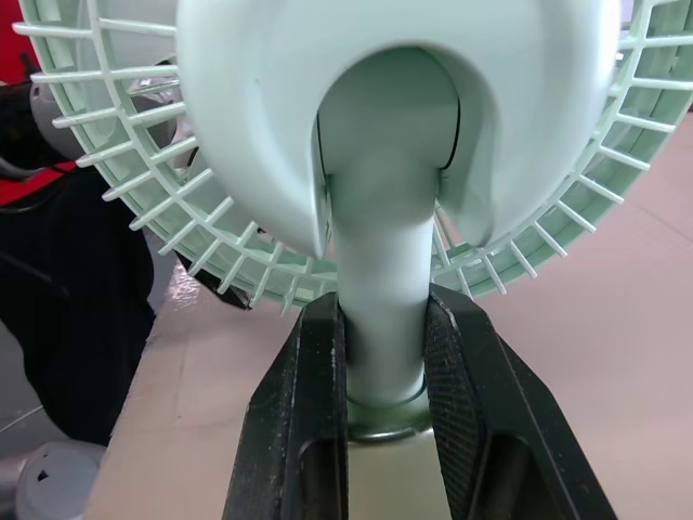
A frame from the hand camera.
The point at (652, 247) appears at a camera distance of 30.2 cm.
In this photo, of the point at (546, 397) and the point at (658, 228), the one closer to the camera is the point at (546, 397).
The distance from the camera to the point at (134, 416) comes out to 22.9 cm.
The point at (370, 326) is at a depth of 8.1 cm.
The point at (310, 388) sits 6.3 cm from the camera.
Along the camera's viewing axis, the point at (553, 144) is 5.6 cm out.
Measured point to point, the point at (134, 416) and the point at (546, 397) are 23.1 cm apart.
